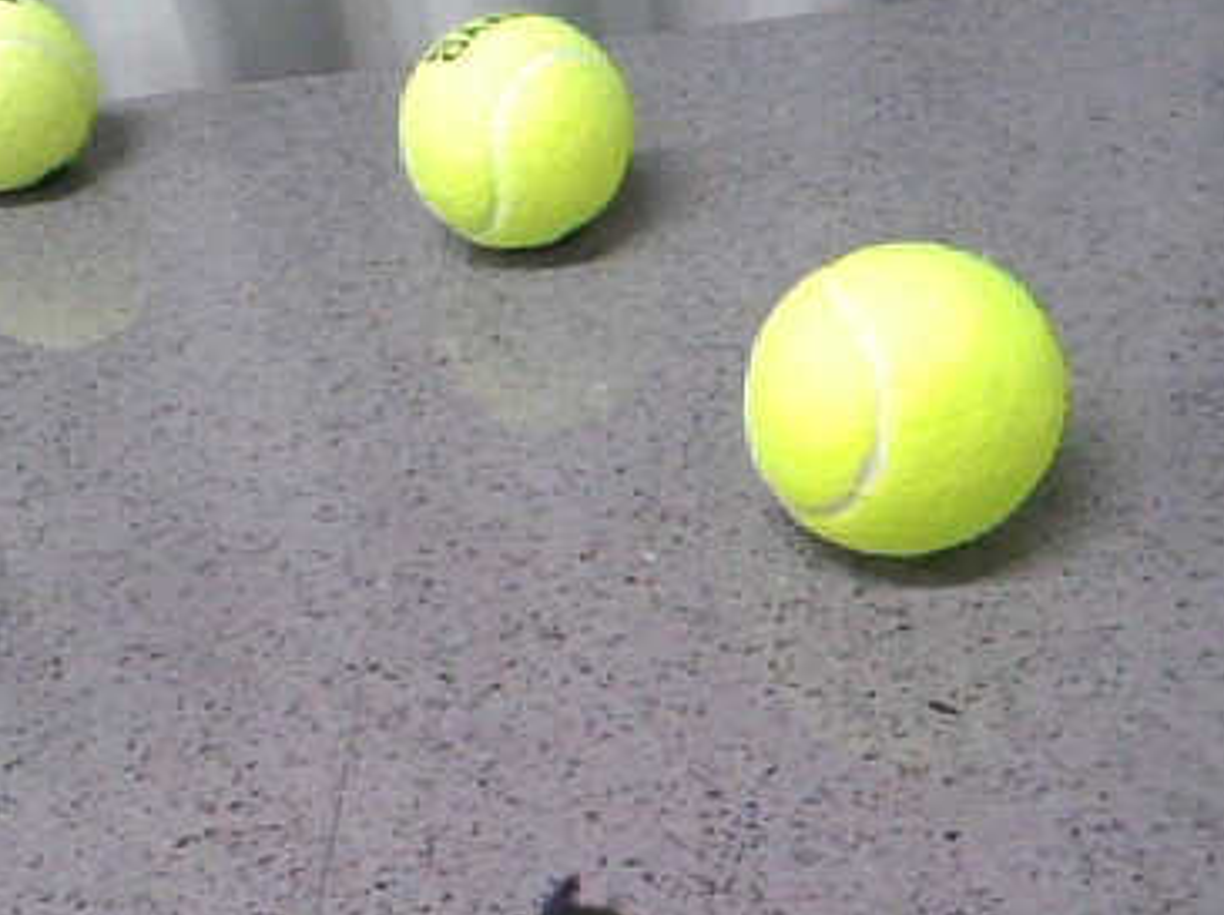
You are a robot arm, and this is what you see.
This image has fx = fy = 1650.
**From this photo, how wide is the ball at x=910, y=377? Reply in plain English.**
Edge to edge, the ball at x=910, y=377 spans 6.6 centimeters.

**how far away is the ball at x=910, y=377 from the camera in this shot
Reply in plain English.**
The range from the camera to the ball at x=910, y=377 is 33.1 centimeters.

